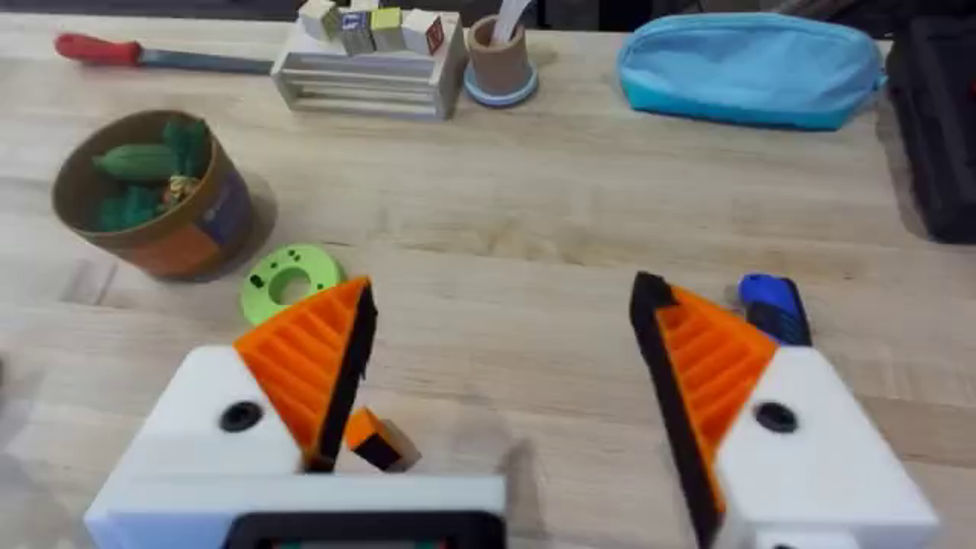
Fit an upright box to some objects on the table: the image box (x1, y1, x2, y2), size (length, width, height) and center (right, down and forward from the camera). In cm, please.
brown pot: [53, 110, 253, 278]; [13.9, 13.2, 9.2]; [-29.3, -6.5, 51.8] cm

